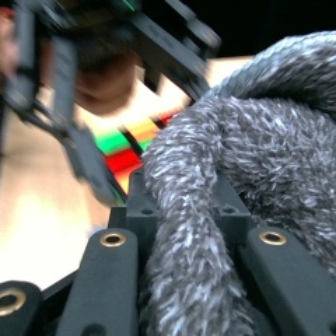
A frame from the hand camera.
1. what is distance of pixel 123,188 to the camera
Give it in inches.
5.5
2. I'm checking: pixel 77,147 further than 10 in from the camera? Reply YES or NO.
NO
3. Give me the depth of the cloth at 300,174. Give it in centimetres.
9.6
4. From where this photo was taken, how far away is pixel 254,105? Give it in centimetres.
9.1
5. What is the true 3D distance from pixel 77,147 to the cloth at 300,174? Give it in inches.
3.7
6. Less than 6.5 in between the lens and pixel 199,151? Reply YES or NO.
YES
